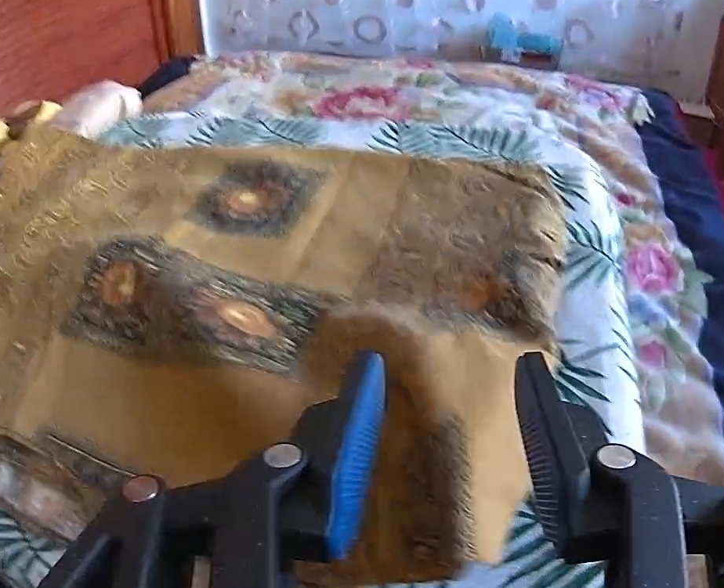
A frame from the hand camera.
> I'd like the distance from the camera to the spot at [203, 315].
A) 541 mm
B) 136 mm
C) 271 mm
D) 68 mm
C)
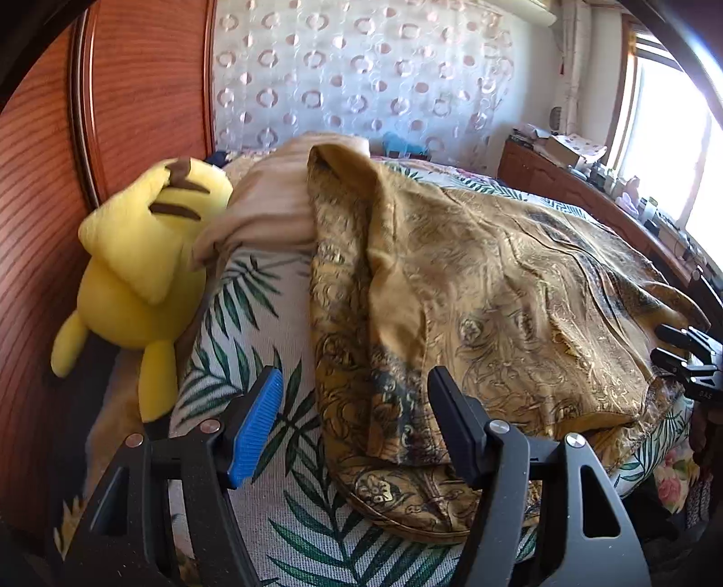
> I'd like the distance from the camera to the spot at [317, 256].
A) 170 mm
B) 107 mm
A)
